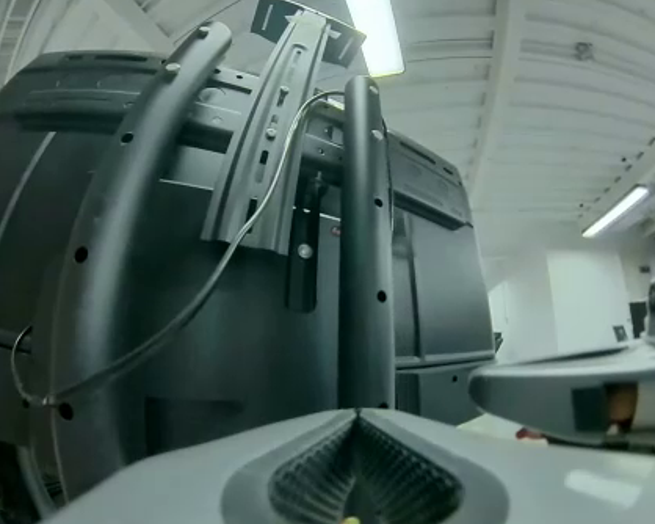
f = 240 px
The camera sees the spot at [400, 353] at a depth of 32.3 cm.
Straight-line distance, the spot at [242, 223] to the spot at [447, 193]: 33.0 cm.
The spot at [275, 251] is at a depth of 21.3 cm.
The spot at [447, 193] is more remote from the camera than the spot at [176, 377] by 18.3 cm.
